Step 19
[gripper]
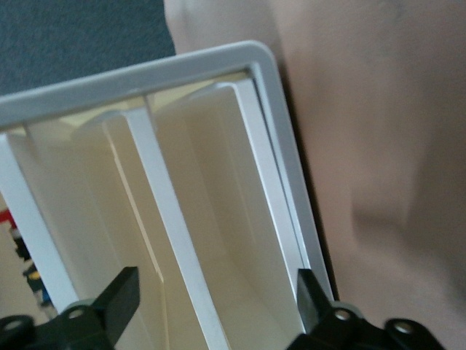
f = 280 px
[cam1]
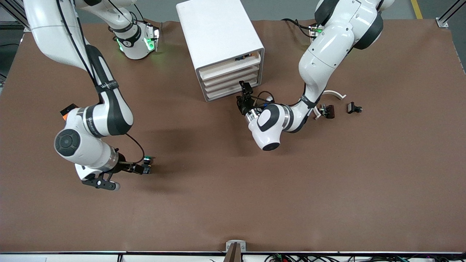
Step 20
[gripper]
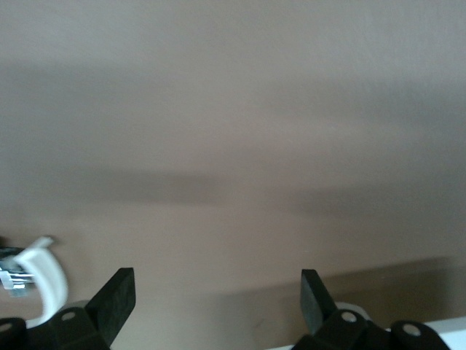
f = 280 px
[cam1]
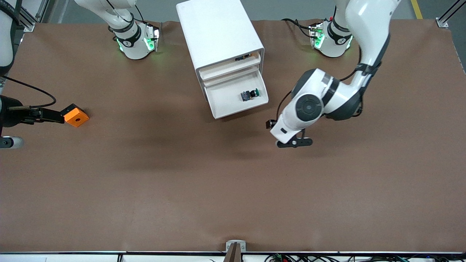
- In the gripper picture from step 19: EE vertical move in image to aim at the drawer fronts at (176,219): Up.
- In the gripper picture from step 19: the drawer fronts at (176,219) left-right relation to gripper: Left.
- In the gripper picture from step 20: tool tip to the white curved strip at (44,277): 10 inches.
